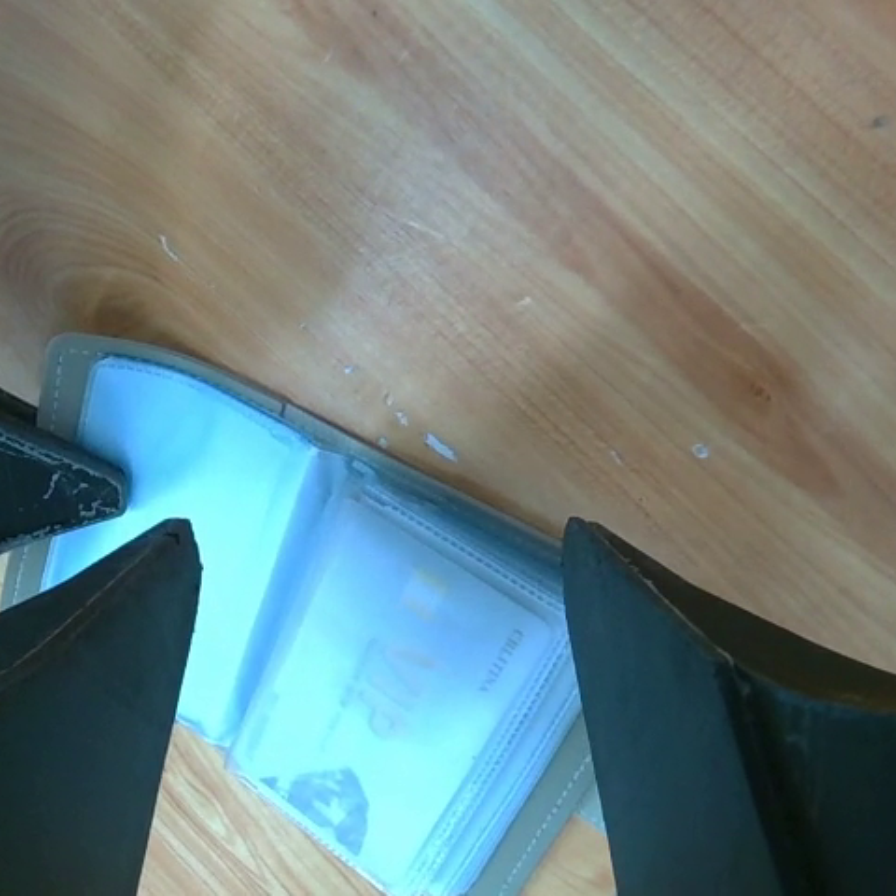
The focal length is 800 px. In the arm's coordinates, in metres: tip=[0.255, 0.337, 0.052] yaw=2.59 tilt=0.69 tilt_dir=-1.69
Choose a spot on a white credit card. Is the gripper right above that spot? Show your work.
White credit card: pixel (411, 654)
Where the gripper would land: (394, 495)
Gap right in the picture ≈ 0.004 m
Gap up in the picture ≈ -0.037 m
Picture right, in the arm's axes = (cos(yaw), sin(yaw)) = (cos(2.59), sin(2.59)) = (-0.852, 0.524)
Picture up, in the arm's axes = (-sin(yaw), cos(yaw)) = (-0.524, -0.852)
Move = gap right * picture right + gap up * picture up = 0.004 * (-0.852, 0.524) + (-0.037) * (-0.524, -0.852) = (0.016, 0.034) m
Target = tip + move = (0.255, 0.337) + (0.016, 0.034) = (0.271, 0.371) m
Distance to move = sqrt(0.016^2 + 0.034^2) = 0.038 m
Lined up (within 0.02 m)? 0.038 >= 0.02, so no
